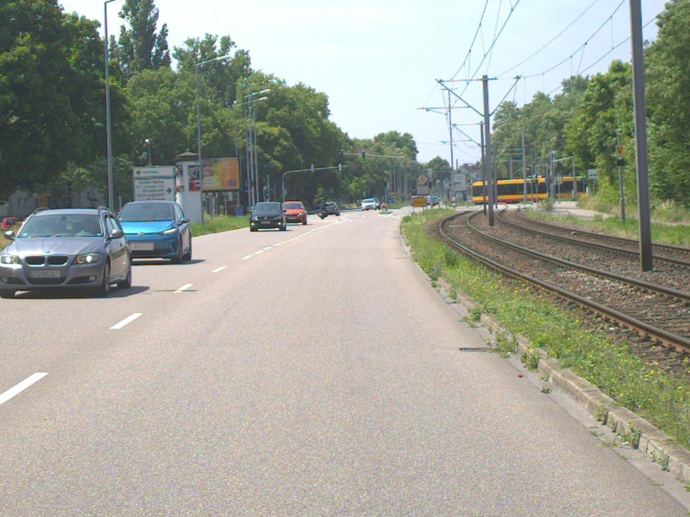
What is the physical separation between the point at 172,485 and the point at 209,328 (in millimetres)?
11985

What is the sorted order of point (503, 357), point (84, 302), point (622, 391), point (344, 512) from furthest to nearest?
point (84, 302) → point (503, 357) → point (622, 391) → point (344, 512)

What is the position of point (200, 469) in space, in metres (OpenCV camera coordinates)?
(-0.80, 1.16, 10.68)

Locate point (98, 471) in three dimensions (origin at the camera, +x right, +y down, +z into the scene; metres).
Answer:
(-1.38, 1.19, 10.81)

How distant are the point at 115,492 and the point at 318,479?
1198 millimetres

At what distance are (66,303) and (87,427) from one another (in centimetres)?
1440

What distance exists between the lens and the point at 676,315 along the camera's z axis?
23.9m

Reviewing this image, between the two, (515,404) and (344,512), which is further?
(515,404)

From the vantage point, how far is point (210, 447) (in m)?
11.8

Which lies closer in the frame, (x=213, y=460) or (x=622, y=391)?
(x=213, y=460)

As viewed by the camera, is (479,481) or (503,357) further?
(503,357)

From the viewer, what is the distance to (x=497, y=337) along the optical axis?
20940 millimetres

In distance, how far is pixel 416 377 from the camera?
16506mm

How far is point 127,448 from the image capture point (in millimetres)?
11645

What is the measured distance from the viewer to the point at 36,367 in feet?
56.2

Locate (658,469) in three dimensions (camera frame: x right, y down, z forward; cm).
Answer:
(176, 118, 1088)

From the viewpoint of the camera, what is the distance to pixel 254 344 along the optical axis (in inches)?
782

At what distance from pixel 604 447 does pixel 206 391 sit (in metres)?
4.22

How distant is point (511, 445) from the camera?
39.0 ft

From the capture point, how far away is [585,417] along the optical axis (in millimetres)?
13411

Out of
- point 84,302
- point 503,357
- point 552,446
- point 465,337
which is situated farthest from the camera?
point 84,302

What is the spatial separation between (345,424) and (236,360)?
202 inches

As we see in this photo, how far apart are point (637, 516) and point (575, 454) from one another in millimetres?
2243
